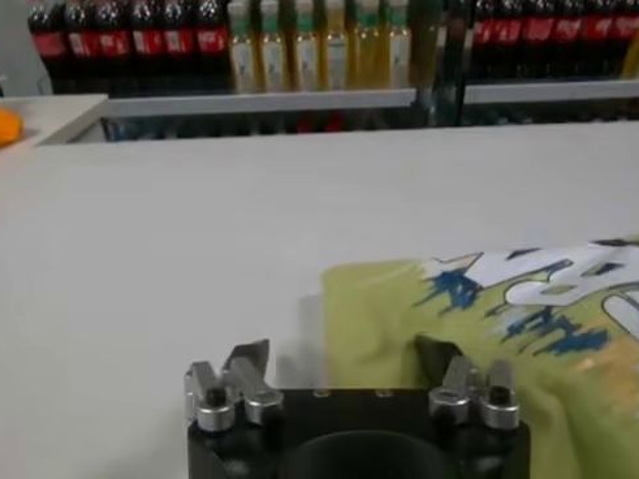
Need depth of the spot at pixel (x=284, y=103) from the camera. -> 101.7 cm
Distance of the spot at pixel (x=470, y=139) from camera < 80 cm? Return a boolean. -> true
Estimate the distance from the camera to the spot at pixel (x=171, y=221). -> 37.5 cm
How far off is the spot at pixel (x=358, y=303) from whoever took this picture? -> 25.3 cm
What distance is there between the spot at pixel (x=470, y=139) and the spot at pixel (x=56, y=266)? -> 45.8 cm
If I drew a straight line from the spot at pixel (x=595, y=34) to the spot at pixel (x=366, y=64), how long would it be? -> 54.5 cm
